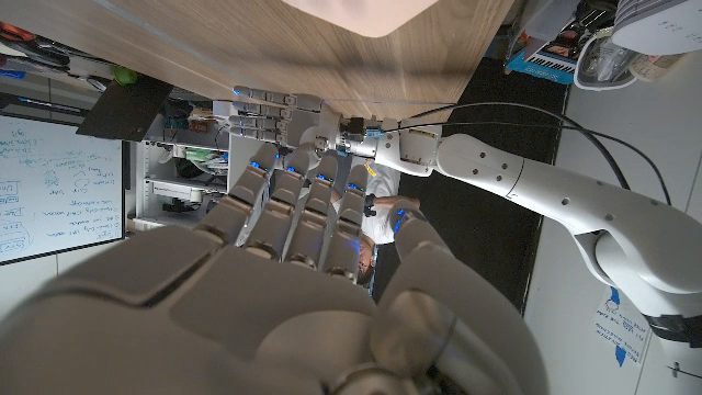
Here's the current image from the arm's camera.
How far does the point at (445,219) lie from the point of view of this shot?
It's about 5.9 ft away.
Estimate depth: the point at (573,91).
Estimated at 4.9 ft.
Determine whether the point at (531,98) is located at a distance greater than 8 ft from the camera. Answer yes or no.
no
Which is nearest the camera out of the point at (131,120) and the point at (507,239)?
The nearer one is the point at (131,120).
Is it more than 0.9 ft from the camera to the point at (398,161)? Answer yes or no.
yes
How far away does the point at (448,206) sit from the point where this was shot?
About 5.8 ft.
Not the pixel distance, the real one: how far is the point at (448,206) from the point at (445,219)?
Best guess: 0.3 ft.
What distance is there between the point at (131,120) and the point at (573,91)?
They're about 7.2 ft apart.
